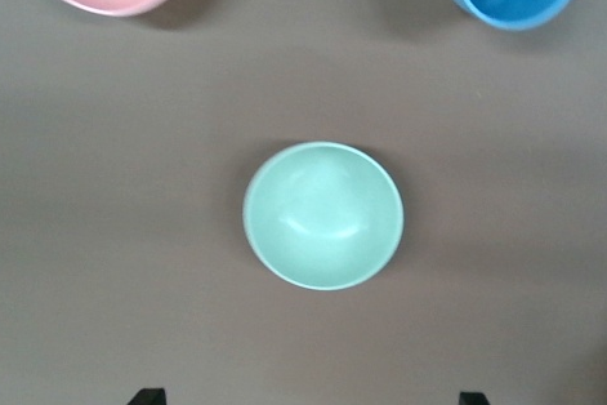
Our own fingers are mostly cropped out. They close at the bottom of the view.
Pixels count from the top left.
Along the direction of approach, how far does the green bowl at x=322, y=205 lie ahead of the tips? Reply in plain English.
It's 32.3 centimetres.
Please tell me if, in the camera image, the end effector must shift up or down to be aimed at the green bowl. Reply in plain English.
Up from the camera's view.
